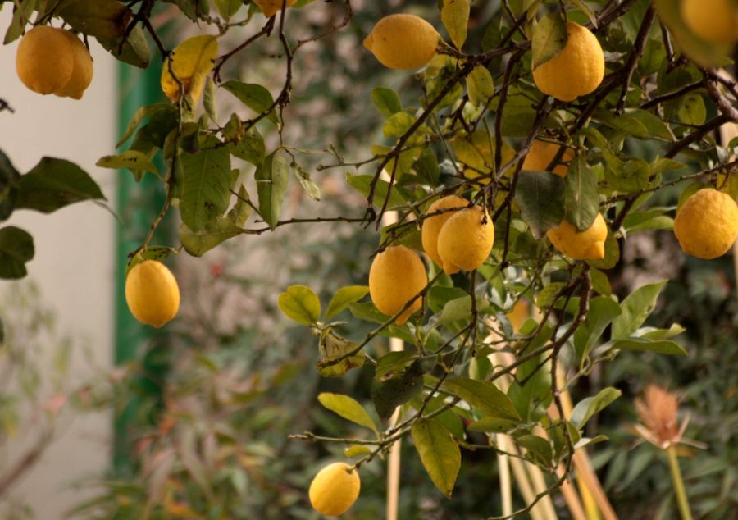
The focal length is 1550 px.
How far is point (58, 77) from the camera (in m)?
1.50
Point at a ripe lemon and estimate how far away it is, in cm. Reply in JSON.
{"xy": [572, 66], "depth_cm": 143.7}
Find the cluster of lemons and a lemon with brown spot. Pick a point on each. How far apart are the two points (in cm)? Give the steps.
Cluster of lemons: pixel (53, 62), depth ≈ 149.1 cm
Lemon with brown spot: pixel (397, 281), depth ≈ 161.3 cm
Gap in the image plane ≈ 39.6 cm
Depth gap = 161.3 − 149.1 = 12.2 cm
Distance = √(gap in the image plane² + depth gap²) = √(39.6² + 12.2²) = 41.4 cm
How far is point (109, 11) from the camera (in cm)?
149.5
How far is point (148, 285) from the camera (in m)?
1.59
